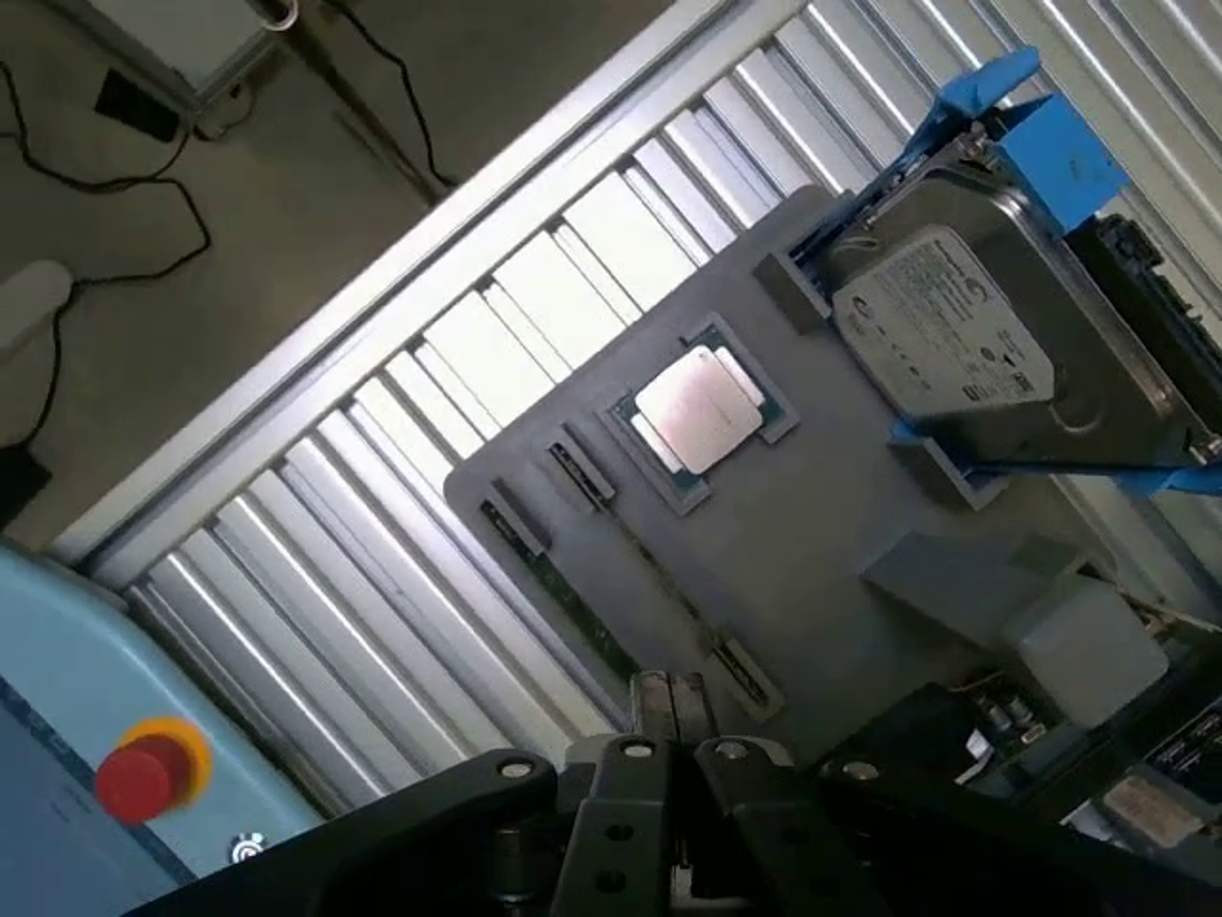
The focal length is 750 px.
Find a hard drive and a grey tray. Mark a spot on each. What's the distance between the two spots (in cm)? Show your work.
Hard drive: at (967, 344), depth: about 22.8 cm
Grey tray: at (821, 509), depth: about 31.9 cm
Gap in the image plane: about 5.8 cm
Depth gap = 31.9 - 22.8 = 9.1 cm
Distance = sqrt(gap in the image plane^2 + depth gap^2) = sqrt(5.8^2 + 9.1^2) = 10.8 cm
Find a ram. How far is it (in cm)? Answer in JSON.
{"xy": [568, 597], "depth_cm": 31.3}
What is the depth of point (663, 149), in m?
0.32
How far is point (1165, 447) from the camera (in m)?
0.18
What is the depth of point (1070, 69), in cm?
32.3
